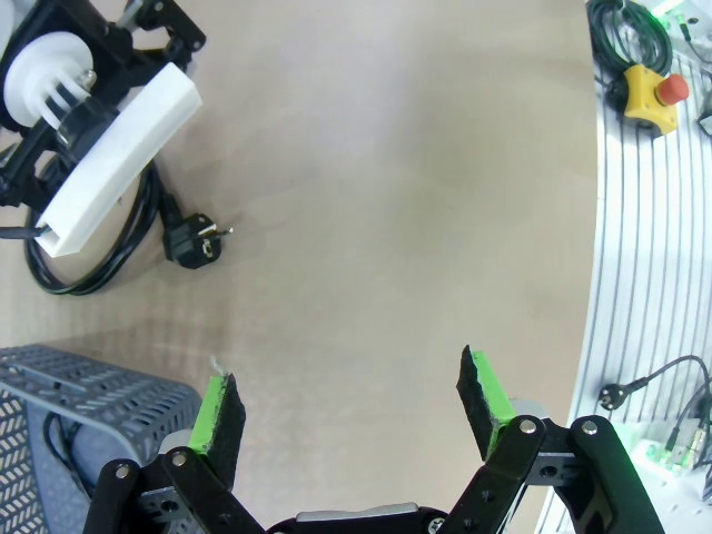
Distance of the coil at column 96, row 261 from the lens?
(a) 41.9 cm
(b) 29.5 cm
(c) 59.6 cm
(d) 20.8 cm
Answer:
b
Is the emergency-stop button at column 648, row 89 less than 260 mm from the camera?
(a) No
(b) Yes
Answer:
a
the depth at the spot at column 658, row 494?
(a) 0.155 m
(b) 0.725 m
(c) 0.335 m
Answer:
c
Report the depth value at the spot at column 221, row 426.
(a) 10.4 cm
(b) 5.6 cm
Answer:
a
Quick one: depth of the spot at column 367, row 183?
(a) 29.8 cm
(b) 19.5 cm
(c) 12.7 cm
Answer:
a
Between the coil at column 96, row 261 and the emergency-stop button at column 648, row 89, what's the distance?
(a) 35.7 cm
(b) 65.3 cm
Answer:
b
